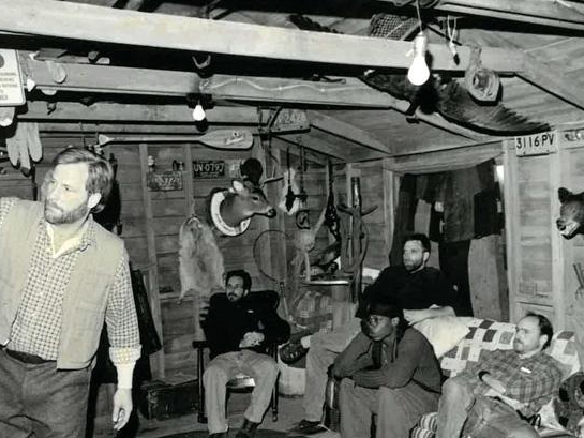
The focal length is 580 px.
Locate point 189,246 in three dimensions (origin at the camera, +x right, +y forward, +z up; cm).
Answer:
(-124, 703, -34)

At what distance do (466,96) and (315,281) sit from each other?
3.18m

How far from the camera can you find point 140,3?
9.82ft

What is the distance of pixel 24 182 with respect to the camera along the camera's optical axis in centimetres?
629

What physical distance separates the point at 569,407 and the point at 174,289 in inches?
182

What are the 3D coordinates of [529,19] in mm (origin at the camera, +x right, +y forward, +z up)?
(1247, 3016, 1044)

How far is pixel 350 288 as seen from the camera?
683 centimetres

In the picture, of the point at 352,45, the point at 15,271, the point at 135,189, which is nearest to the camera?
the point at 15,271

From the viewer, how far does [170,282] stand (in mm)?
7017

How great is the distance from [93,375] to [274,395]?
1.74m

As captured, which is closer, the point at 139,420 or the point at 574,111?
the point at 574,111

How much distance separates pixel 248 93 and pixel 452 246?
100 inches

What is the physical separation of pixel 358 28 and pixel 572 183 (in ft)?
6.84

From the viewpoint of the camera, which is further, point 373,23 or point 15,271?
point 373,23

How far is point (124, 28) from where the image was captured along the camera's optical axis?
9.11 ft

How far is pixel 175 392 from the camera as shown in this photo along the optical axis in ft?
19.9

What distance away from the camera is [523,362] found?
4061 millimetres

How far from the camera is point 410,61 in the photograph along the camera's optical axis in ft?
11.2

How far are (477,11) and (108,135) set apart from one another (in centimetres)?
464

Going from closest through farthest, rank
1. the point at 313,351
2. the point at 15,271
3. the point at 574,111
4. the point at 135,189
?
the point at 15,271
the point at 574,111
the point at 313,351
the point at 135,189

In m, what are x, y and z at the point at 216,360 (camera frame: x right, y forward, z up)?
(-0.72, 5.58, -1.36)

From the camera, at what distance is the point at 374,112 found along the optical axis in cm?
583
